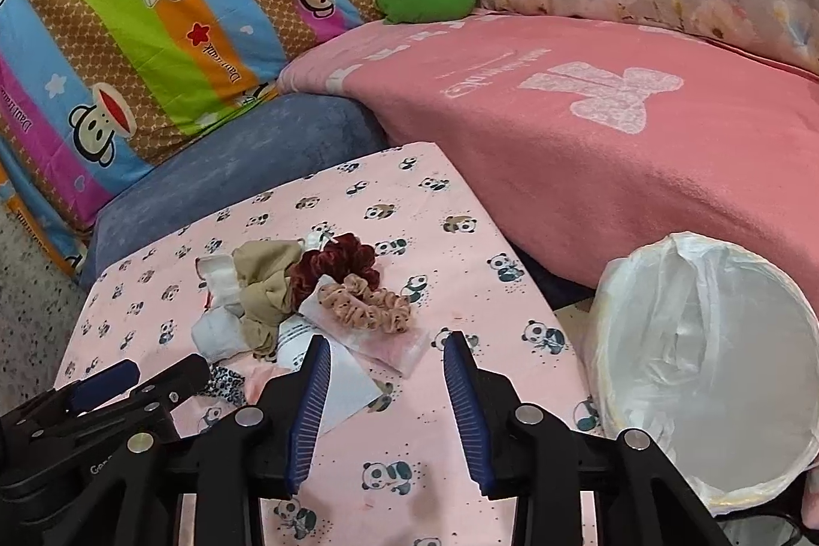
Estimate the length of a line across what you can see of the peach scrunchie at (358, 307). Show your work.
Real span ≈ 7.2 cm
Edge pixels: (321, 286), (407, 326)
Apparent span = sqrt((407 - 321)^2 + (326 - 286)^2) = 95 px
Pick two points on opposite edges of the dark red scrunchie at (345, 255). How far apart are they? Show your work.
Real span ≈ 7.8 cm
Edge pixels: (290, 279), (375, 257)
Apparent span = sqrt((375 - 290)^2 + (279 - 257)^2) = 88 px
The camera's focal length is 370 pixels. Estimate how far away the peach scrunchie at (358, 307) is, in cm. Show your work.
Depth = focal length * real span / apparent span = 370 * 7.2 / 95 = 28.0 cm
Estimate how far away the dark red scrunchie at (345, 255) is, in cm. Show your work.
Depth = focal length * real span / apparent span = 370 * 7.8 / 88 = 32.8 cm
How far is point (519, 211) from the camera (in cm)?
53.4
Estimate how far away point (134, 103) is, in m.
0.75
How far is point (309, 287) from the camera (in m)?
0.30
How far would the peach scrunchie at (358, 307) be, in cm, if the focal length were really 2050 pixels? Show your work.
Depth = focal length * real span / apparent span = 2050 * 7.2 / 95 = 155.4 cm
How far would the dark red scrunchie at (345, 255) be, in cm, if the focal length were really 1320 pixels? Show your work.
Depth = focal length * real span / apparent span = 1320 * 7.8 / 88 = 117.0 cm
